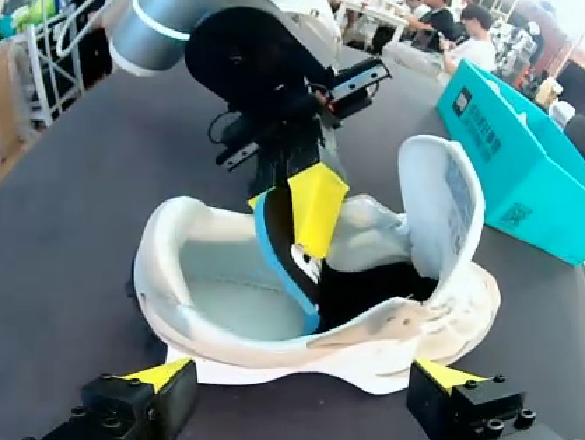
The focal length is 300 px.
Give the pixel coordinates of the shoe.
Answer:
(228,290)

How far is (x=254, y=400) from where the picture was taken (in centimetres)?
17.5

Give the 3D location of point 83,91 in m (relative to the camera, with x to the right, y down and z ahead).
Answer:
(-1.531, -0.997, 1.619)

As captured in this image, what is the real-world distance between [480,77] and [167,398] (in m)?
0.600

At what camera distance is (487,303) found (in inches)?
7.64

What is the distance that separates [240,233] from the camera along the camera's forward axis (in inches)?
6.71

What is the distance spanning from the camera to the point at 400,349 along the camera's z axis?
161mm

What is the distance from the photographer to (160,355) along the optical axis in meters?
0.180

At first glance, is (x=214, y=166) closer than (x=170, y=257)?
No

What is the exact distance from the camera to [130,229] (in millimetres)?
240

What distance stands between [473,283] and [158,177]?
30.5 cm

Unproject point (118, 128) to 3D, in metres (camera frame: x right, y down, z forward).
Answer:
(-0.226, -0.126, 0.325)

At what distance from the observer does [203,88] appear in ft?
1.356

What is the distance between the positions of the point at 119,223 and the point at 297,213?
0.193m

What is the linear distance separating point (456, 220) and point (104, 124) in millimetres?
411

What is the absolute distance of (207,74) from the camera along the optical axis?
164 millimetres

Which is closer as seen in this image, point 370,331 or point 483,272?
point 370,331

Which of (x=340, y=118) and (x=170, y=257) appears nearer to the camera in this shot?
(x=170, y=257)
